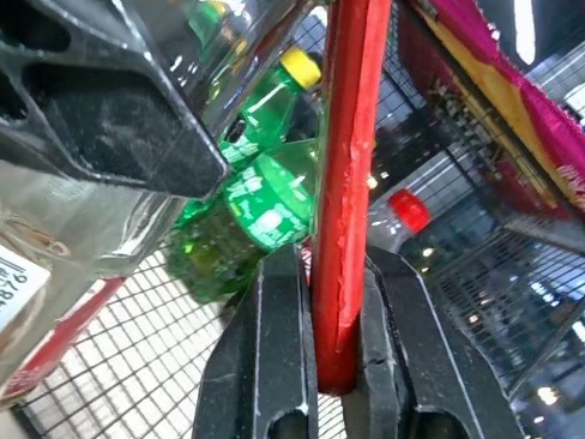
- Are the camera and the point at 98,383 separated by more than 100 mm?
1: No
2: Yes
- 2
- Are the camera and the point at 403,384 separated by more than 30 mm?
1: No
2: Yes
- 2
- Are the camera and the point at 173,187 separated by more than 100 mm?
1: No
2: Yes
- 1
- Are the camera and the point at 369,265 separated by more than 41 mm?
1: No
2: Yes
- 2
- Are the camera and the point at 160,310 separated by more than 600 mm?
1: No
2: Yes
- 1
